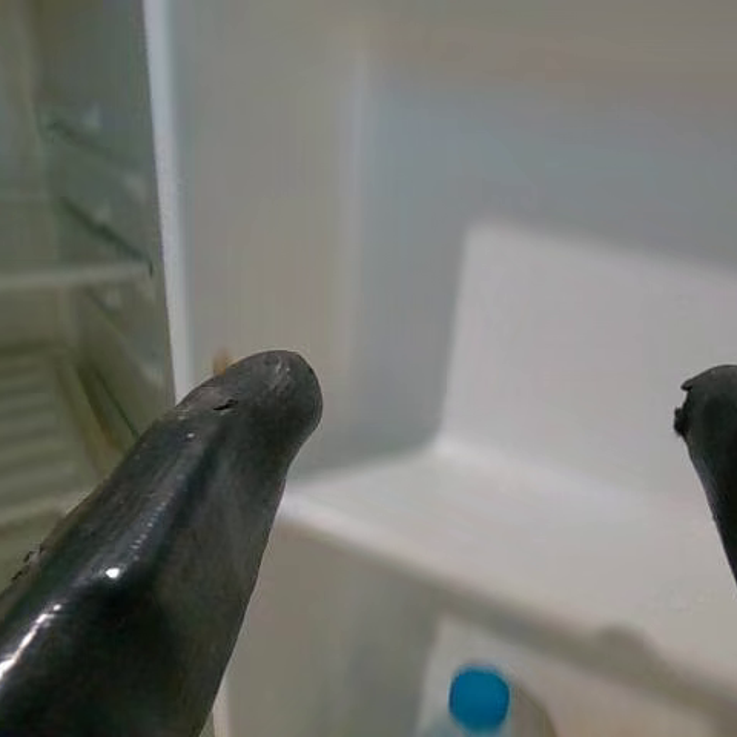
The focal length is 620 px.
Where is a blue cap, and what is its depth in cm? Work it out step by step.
Position in the image: (479, 690)
Edges: (449, 699), (508, 699)
Size in the image = 508 - 449 = 59 px
Real size ~ 3.1 cm
Depth = focal length * real size / size in the image = 620 * 3.1 / 59 = 32.6 cm
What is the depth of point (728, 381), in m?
0.09
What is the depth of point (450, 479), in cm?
25.7
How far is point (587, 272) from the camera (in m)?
0.23
